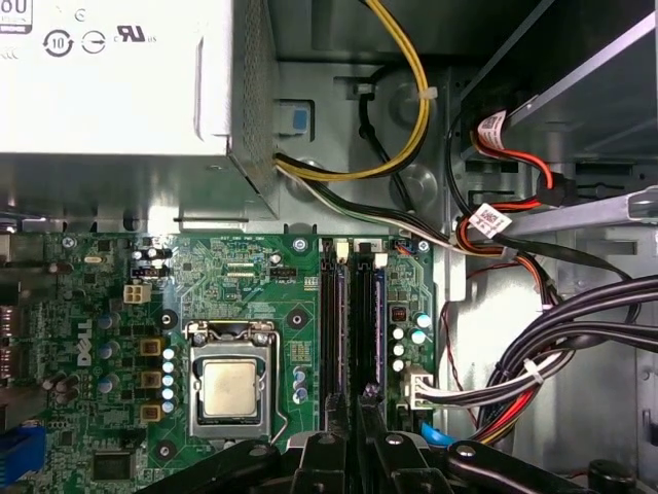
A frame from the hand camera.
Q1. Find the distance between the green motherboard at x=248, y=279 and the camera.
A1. 0.238 metres

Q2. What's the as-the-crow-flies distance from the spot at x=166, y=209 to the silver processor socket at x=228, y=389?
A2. 0.106 metres

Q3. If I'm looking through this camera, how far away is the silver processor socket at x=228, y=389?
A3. 0.230 metres

